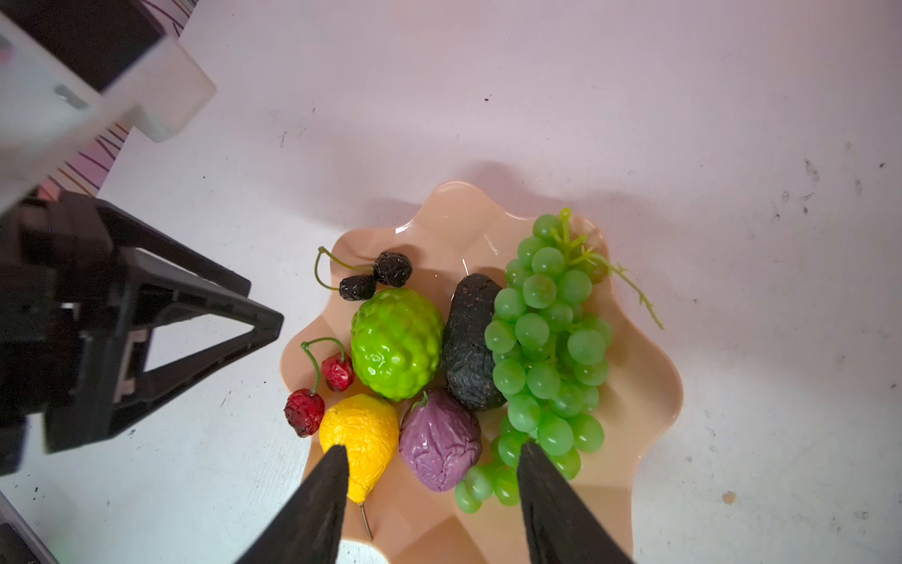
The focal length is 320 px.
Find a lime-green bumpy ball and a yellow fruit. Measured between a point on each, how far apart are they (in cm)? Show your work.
Lime-green bumpy ball: pixel (396, 325), depth ≈ 20.7 cm
Yellow fruit: pixel (361, 426), depth ≈ 20.1 cm
Offset in the image plane ≈ 6.2 cm
Depth offset = 20.7 - 20.1 = 0.6 cm
Distance = √(offset in the image plane² + depth offset²) = √(6.2² + 0.6²) = 6.2 cm
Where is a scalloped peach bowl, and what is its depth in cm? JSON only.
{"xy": [462, 236], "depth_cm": 25.4}
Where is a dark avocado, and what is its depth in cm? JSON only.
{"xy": [468, 363], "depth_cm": 20.6}
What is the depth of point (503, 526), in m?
0.200
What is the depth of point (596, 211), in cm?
26.5
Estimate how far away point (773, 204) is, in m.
0.231
